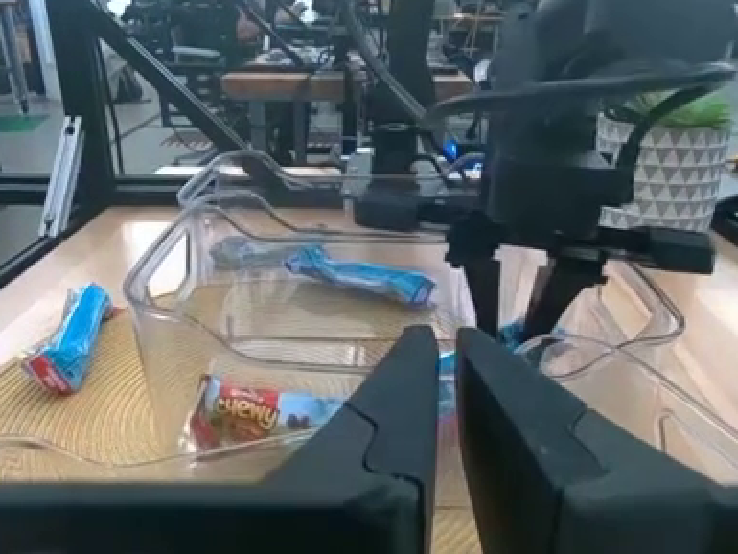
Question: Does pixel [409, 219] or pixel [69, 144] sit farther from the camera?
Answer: pixel [69, 144]

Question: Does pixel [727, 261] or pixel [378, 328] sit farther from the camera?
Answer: pixel [727, 261]

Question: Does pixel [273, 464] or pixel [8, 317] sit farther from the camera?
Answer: pixel [8, 317]

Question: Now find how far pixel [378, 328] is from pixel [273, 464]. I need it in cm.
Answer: 17.7

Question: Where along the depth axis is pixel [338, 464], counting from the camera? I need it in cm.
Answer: 6.0

